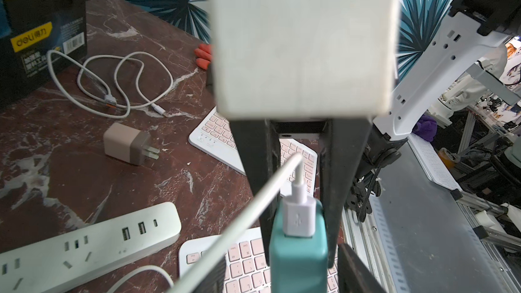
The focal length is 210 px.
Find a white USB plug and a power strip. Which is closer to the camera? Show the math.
White USB plug: pixel (297, 203), depth: about 9.0 cm
Power strip: pixel (136, 233), depth: about 21.8 cm
Depths: 9.0 < 21.8
Answer: white USB plug
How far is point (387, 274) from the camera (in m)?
0.37
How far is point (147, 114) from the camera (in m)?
0.34
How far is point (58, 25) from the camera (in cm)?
27.2
